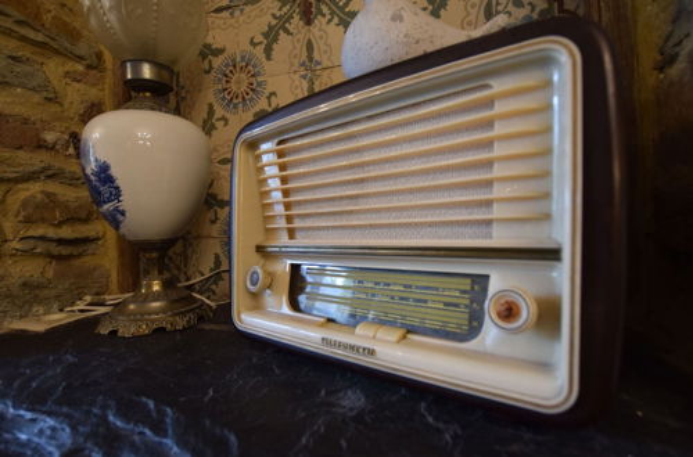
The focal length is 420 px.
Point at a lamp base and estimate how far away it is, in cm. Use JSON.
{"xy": [154, 301], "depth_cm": 55.0}
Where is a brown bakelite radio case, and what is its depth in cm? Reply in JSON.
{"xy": [446, 220], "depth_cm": 33.9}
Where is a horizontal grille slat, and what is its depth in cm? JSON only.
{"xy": [416, 171], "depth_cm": 35.0}
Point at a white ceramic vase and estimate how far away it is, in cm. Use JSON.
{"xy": [146, 172], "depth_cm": 51.3}
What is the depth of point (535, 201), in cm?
30.0
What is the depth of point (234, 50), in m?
0.702
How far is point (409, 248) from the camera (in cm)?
35.1
